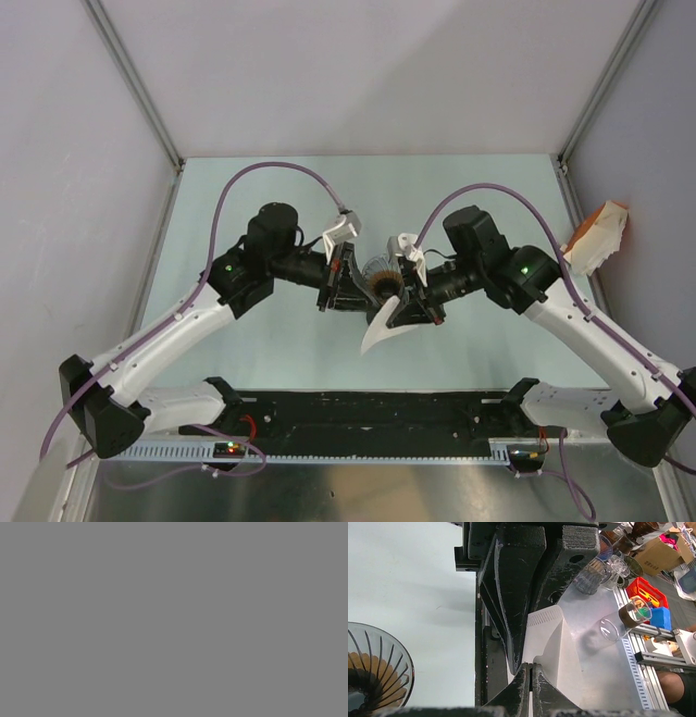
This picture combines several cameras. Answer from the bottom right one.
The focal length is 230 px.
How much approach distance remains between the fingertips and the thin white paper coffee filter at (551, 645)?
The thin white paper coffee filter at (551, 645) is 1.3 centimeters ahead.

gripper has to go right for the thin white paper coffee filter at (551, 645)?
Yes.

